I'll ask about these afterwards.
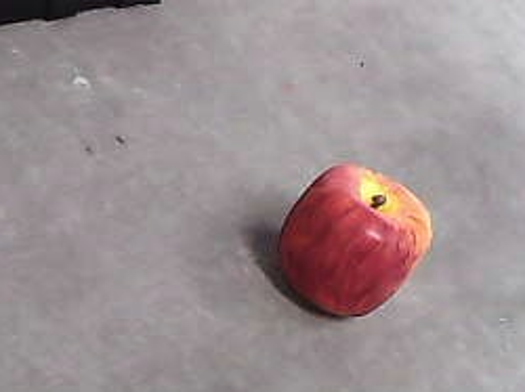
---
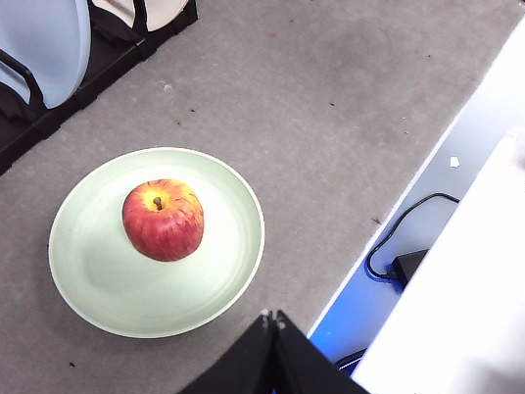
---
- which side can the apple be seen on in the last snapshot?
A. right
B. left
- B
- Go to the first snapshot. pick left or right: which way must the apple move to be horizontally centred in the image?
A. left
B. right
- A
